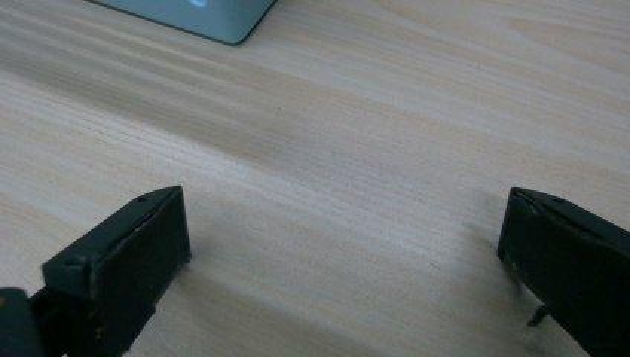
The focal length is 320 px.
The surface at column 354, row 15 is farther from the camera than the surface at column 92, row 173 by 4 cm.
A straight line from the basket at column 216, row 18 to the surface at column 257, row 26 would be 2 cm long.
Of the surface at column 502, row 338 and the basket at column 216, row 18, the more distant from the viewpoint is the basket at column 216, row 18.
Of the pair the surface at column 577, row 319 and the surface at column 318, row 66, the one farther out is the surface at column 318, row 66.
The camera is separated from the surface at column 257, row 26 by 14 cm.
